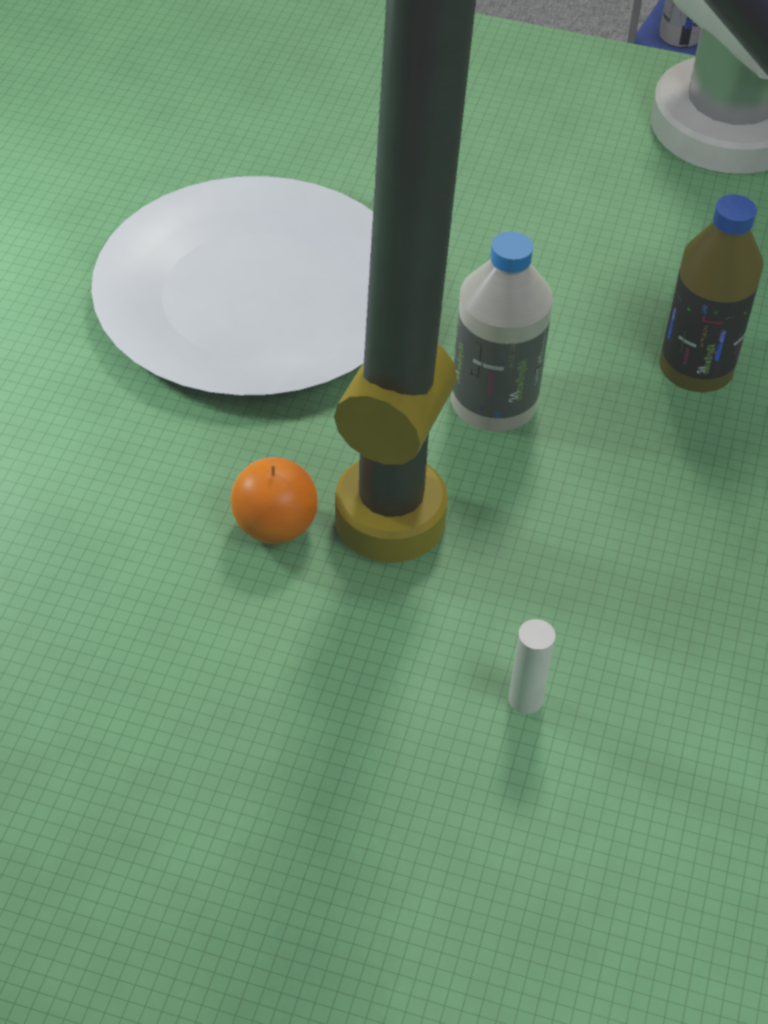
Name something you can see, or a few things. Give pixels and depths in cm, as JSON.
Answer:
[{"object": "bottle", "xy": [713, 299], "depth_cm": 122.3}, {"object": "cylinder", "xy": [531, 666], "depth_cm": 105.7}]

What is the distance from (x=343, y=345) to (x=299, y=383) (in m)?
0.06

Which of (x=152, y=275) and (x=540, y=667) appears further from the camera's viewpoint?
(x=152, y=275)

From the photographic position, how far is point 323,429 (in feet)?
4.14

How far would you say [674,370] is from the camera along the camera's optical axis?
1.29 m

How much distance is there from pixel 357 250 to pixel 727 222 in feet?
1.10

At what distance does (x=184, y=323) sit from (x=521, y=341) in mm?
298

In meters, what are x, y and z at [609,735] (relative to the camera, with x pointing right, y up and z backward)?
(0.152, -0.151, -1.092)

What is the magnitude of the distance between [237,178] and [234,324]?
0.550 feet

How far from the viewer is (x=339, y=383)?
4.246 feet

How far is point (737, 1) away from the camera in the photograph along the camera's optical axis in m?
0.75

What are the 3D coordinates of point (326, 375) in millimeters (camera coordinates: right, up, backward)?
(-45, 107, -1273)

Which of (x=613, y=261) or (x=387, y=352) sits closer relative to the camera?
(x=387, y=352)

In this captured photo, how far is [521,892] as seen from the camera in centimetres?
101.7

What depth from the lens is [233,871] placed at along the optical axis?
1.02 m

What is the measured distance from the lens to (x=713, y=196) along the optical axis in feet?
4.78

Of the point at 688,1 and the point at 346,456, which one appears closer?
the point at 346,456

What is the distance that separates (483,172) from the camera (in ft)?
4.82
